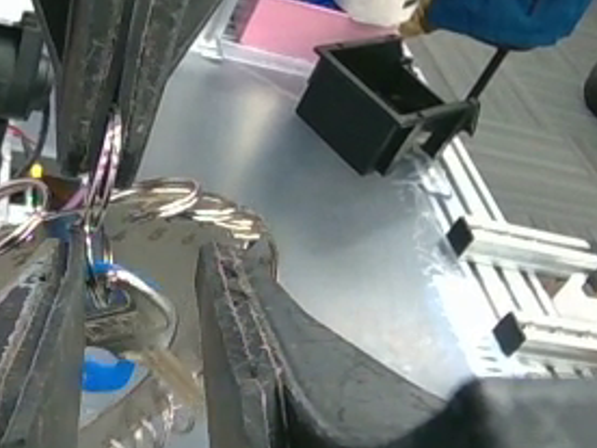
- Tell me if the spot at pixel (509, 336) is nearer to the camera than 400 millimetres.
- no
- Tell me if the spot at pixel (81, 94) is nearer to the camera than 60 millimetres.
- no
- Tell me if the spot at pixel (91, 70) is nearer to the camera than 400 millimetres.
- yes
